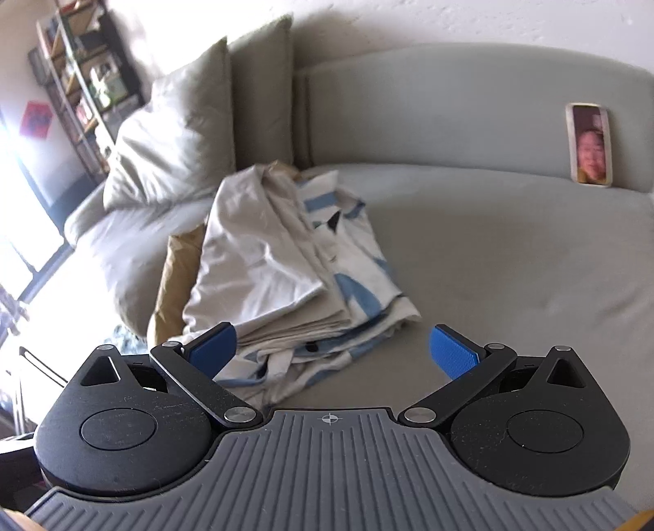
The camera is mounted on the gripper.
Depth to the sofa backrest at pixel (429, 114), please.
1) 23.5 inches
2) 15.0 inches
1) 23.5 inches

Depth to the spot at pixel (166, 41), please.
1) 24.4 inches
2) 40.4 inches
2) 40.4 inches

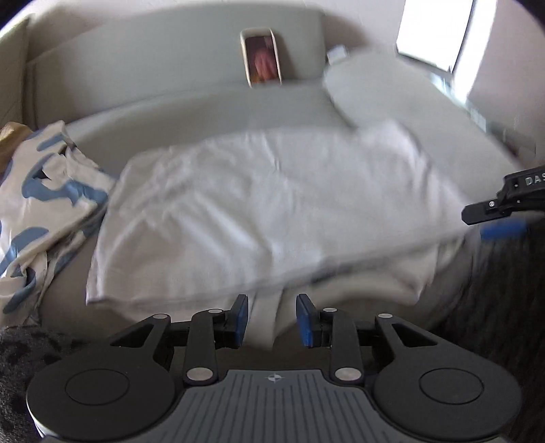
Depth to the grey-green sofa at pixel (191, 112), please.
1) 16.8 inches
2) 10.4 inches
1) 16.8 inches

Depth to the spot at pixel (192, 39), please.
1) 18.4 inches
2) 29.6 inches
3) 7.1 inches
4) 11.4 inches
1) 18.4 inches

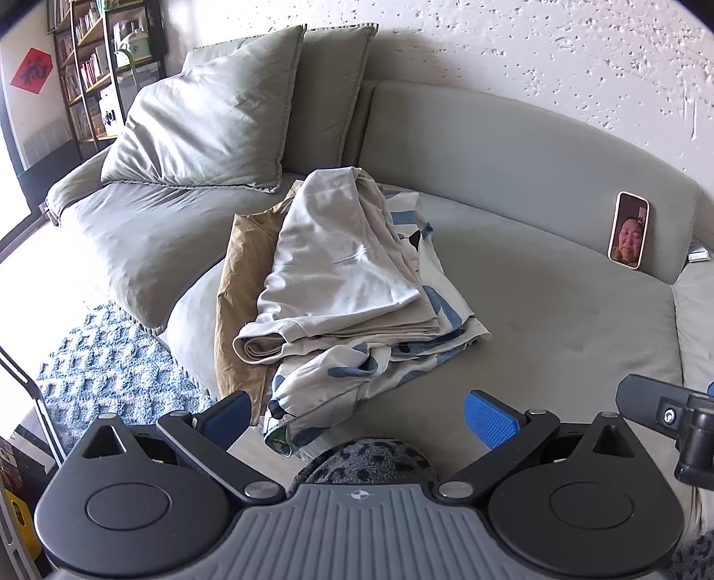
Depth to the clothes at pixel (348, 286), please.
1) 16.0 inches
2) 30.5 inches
1) 16.0 inches

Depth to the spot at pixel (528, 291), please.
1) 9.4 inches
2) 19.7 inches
2) 19.7 inches

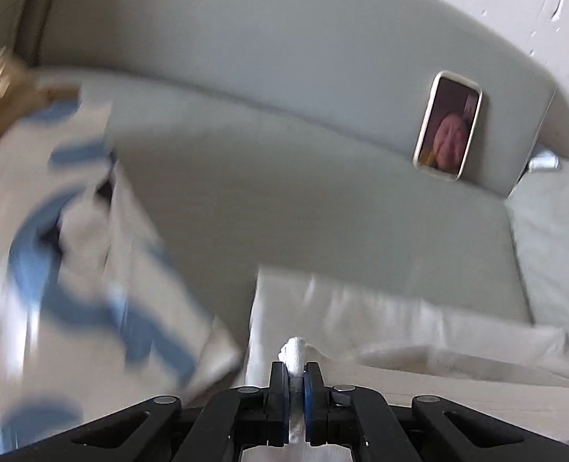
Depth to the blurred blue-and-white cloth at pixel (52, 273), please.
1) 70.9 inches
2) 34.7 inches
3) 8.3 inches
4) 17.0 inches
3) 8.3 inches

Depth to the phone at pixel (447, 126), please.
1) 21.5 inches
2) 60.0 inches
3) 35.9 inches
1) 21.5 inches

